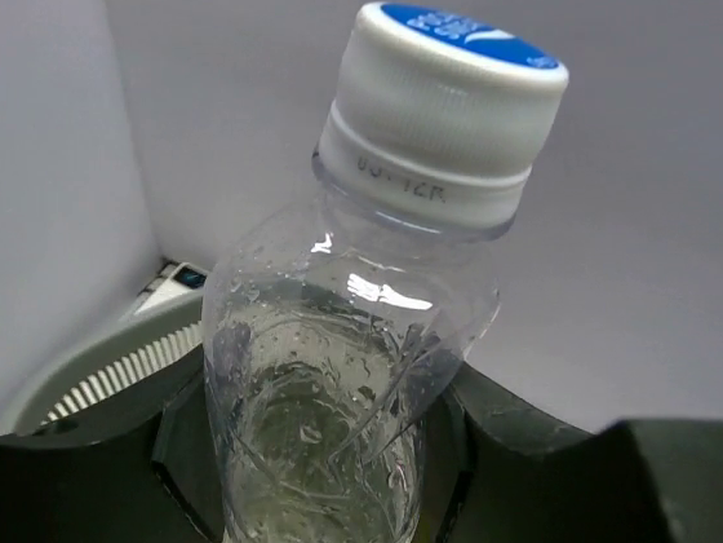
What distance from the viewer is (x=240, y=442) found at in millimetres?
110

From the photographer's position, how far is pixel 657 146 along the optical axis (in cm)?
37.0

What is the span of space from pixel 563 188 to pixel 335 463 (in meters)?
0.37

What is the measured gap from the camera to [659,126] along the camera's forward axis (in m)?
0.36

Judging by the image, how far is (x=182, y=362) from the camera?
0.11 metres

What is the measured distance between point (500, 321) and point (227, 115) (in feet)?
1.18

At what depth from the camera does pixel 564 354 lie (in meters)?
0.55

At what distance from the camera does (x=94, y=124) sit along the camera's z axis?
530 millimetres

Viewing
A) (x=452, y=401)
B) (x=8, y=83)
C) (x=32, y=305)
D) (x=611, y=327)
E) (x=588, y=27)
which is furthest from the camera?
(x=32, y=305)

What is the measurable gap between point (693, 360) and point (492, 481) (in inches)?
20.58

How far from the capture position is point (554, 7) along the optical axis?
33.9 cm

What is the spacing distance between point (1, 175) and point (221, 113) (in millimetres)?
209

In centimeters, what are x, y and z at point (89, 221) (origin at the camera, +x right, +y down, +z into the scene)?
(-31.7, -5.8, 58.1)

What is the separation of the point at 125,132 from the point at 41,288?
20.0 cm

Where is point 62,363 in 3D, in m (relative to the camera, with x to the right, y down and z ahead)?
(-0.177, 0.055, 0.292)

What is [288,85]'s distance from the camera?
1.514 ft

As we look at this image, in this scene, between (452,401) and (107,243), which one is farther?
(107,243)

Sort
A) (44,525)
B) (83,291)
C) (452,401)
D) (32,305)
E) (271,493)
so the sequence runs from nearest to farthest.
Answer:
(44,525) → (452,401) → (271,493) → (32,305) → (83,291)

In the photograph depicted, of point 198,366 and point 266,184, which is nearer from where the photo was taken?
point 198,366

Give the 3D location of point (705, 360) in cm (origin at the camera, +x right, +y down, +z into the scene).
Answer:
(32.2, 8.3, 47.7)

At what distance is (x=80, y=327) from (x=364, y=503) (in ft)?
2.10

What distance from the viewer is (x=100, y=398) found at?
32.6cm

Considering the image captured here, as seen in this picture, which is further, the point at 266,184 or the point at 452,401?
the point at 266,184
